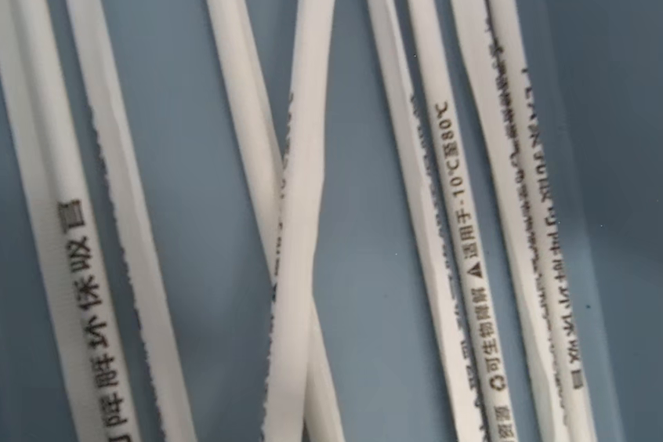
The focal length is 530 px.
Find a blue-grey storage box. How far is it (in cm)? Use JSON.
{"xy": [643, 179], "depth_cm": 15.3}
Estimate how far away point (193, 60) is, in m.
0.12
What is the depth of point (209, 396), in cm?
11.5
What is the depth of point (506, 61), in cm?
15.2
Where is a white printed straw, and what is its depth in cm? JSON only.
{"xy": [78, 294], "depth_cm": 10.5}
